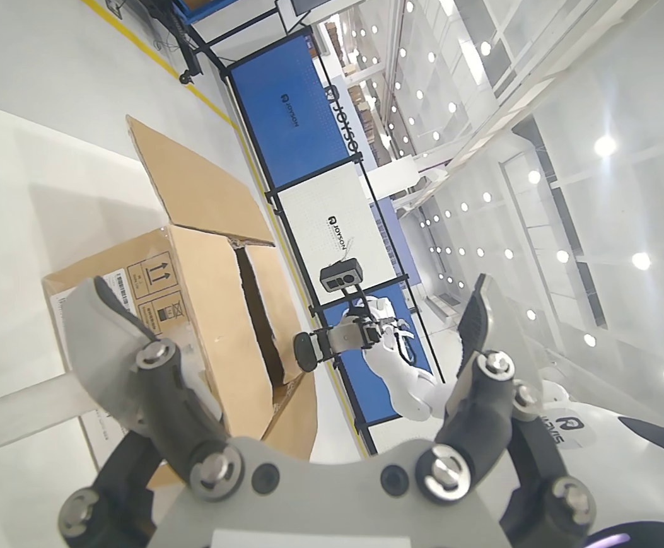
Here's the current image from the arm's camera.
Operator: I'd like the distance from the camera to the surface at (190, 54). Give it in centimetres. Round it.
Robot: Roughly 228 centimetres from the viewpoint.
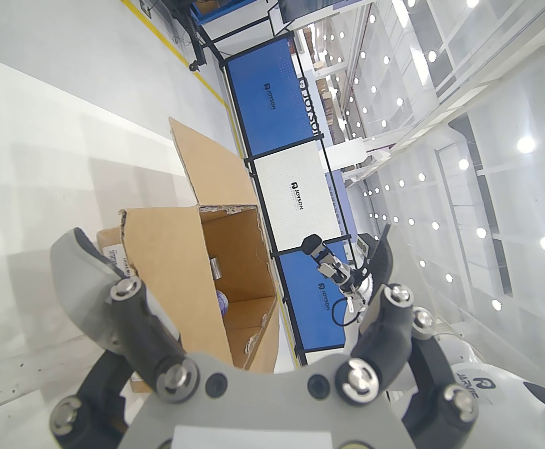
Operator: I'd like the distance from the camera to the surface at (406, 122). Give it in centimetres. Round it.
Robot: Roughly 513 centimetres from the viewpoint.
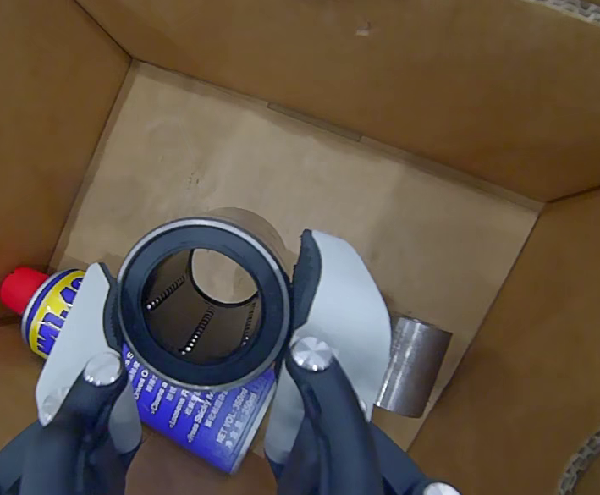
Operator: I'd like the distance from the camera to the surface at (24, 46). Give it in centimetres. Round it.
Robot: Roughly 19 centimetres from the viewpoint.
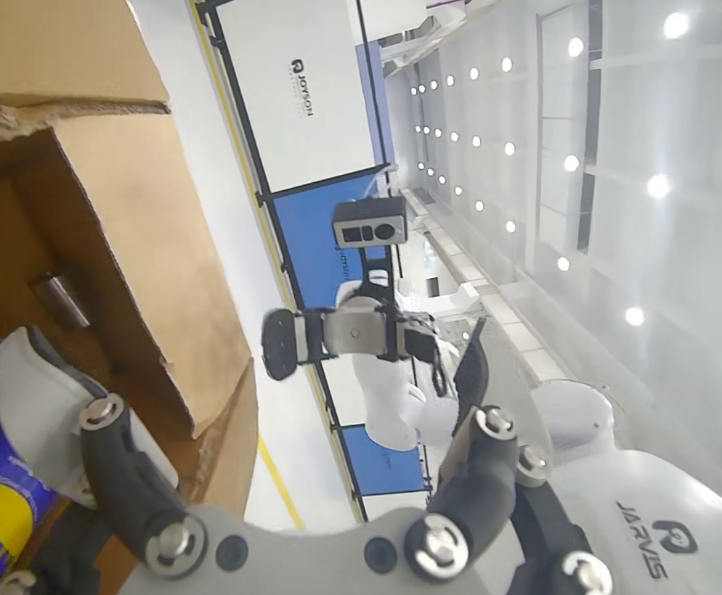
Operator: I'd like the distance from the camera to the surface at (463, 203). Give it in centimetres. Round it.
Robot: Roughly 709 centimetres from the viewpoint.
